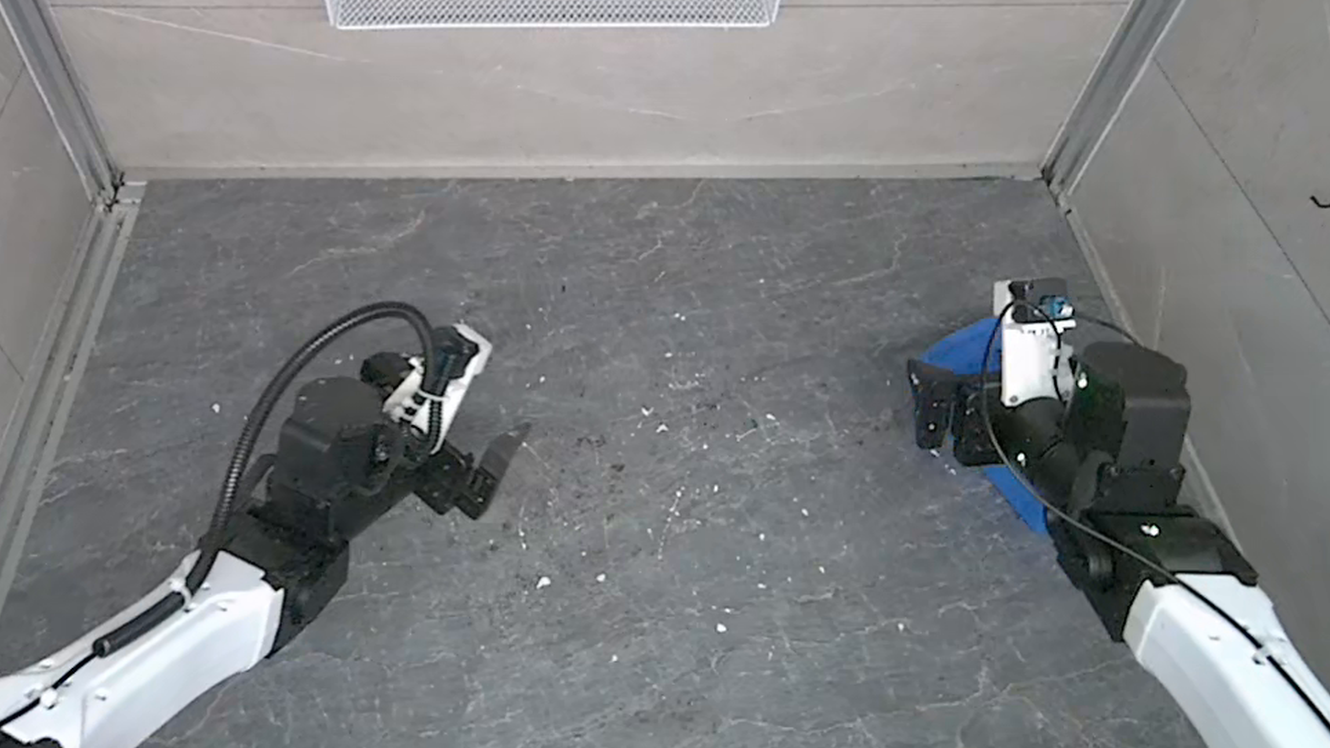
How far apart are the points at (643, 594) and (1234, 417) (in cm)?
61.6
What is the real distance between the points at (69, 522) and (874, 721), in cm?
73.9
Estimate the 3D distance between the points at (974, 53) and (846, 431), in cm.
46.6
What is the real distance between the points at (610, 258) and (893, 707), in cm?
53.4
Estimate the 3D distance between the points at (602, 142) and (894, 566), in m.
0.59
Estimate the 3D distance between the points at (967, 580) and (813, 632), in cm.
15.8
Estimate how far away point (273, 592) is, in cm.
60.0
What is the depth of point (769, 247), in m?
1.17
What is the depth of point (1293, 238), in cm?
92.3
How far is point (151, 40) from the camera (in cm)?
112.2
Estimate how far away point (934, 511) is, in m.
0.95
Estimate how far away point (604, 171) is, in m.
1.25
